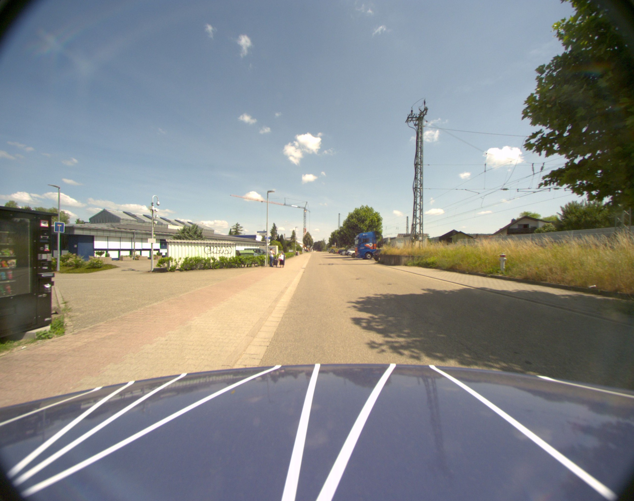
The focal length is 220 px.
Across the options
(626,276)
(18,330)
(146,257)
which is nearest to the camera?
(18,330)

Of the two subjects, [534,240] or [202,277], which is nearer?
[202,277]

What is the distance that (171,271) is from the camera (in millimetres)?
14950

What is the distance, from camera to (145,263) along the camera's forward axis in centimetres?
2232

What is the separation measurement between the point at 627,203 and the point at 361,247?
2528 centimetres

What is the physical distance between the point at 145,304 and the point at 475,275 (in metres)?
14.3

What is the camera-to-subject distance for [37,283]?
3565 mm

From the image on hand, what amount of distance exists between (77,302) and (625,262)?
17310mm

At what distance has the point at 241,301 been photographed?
23.1 ft

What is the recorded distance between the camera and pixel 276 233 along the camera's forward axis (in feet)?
192

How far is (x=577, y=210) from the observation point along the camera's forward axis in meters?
28.3

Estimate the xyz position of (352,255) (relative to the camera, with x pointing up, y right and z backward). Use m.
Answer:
(-0.42, 6.74, -43.50)

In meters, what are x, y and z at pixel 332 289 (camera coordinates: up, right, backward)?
(-1.57, 0.62, -9.62)

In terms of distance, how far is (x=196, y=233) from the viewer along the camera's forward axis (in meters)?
27.3

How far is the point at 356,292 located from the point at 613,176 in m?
7.00

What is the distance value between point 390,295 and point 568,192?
5796 millimetres

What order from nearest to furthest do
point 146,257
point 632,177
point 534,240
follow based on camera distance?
point 632,177 → point 146,257 → point 534,240

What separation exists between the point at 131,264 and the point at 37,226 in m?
22.1

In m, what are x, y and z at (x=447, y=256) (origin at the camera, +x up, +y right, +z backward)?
(-0.27, 9.33, -16.04)

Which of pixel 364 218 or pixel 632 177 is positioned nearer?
pixel 632 177

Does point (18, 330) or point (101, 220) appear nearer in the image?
point (18, 330)

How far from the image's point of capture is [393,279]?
12405 mm

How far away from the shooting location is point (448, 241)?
235ft
